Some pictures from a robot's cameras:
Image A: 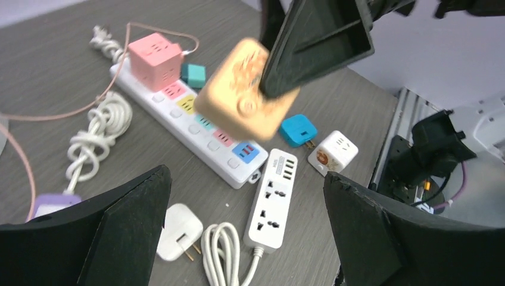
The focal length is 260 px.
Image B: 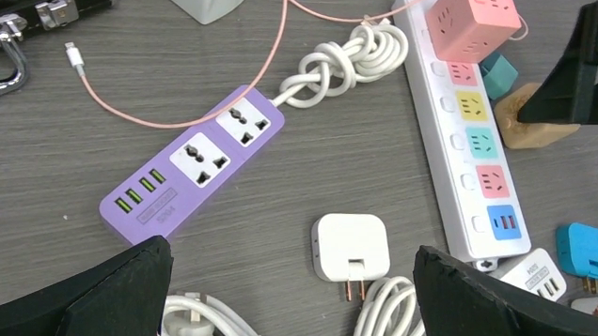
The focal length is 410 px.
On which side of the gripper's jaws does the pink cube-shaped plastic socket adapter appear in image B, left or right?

Right

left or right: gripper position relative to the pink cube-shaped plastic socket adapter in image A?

Right

